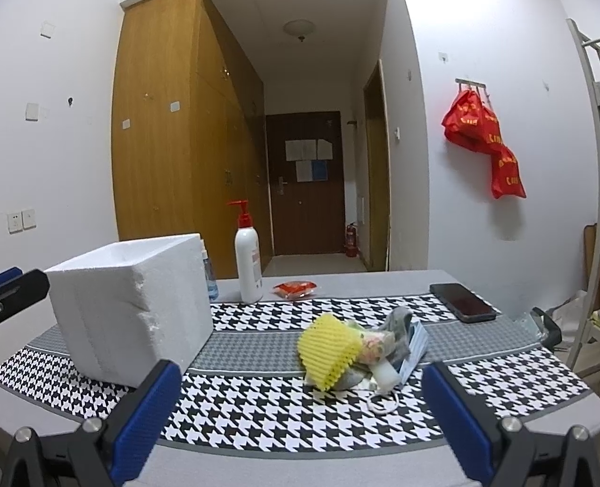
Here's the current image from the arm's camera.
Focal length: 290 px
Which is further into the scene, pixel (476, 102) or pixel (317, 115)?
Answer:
Pixel (317, 115) lies farther out.
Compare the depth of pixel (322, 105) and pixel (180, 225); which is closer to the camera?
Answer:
pixel (180, 225)
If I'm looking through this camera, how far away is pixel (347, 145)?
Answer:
That's 3.85 meters.
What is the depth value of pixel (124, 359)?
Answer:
0.28 meters, roughly.
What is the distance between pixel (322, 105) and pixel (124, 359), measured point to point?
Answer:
~4.11 meters
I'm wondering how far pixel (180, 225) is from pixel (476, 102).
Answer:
Roughly 1.77 meters.
